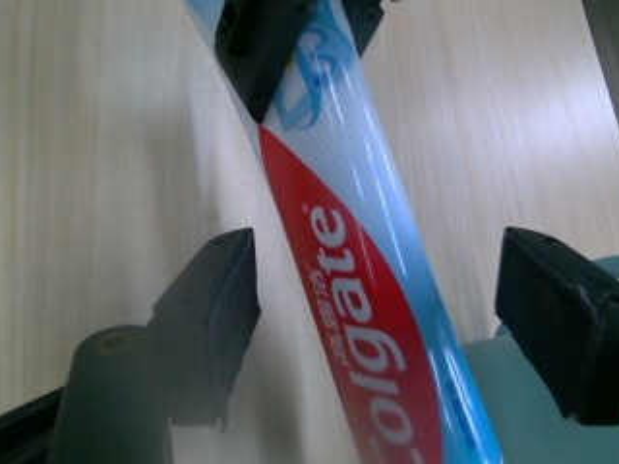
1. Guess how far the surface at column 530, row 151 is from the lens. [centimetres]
Its depth is about 32 cm.
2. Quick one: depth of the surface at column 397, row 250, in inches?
It's roughly 4 in from the lens.
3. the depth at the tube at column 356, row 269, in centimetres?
Roughly 10 cm.
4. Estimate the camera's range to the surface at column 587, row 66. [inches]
Maybe 17 in.
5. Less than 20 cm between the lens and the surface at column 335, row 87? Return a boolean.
True
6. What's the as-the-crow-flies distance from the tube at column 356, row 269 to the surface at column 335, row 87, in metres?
The distance is about 0.04 m.
